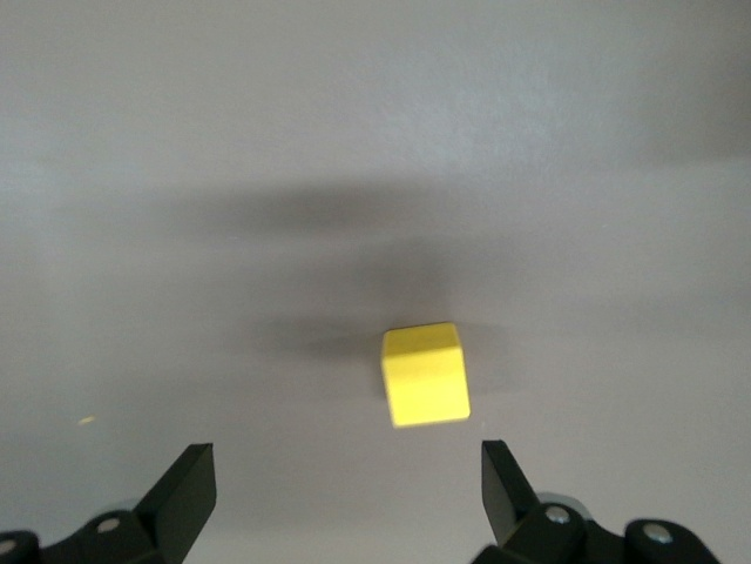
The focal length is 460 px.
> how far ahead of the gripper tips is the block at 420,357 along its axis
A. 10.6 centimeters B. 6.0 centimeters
A
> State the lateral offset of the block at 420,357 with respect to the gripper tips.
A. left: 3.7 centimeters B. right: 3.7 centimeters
B
